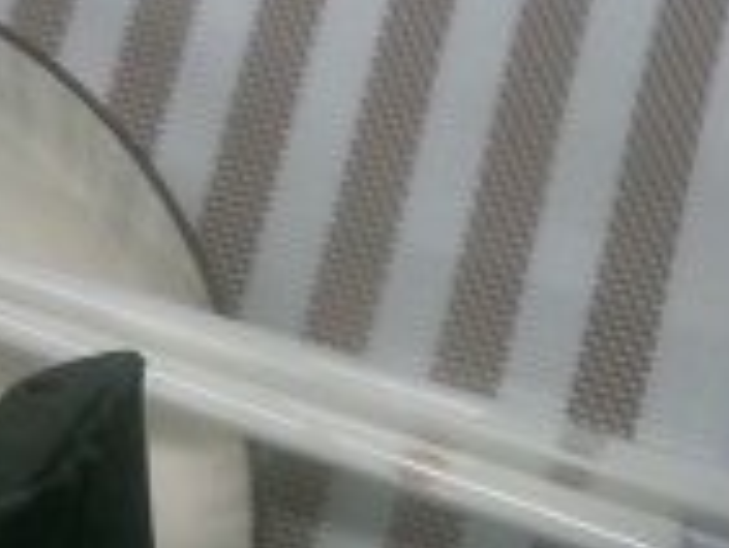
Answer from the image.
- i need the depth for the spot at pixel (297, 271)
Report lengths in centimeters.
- 19.2 centimeters
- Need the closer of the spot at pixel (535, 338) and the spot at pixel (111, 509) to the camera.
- the spot at pixel (111, 509)
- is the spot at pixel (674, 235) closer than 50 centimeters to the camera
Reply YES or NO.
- YES
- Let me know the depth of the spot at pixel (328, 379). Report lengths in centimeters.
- 15.6 centimeters
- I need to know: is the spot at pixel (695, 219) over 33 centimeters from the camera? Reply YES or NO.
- NO
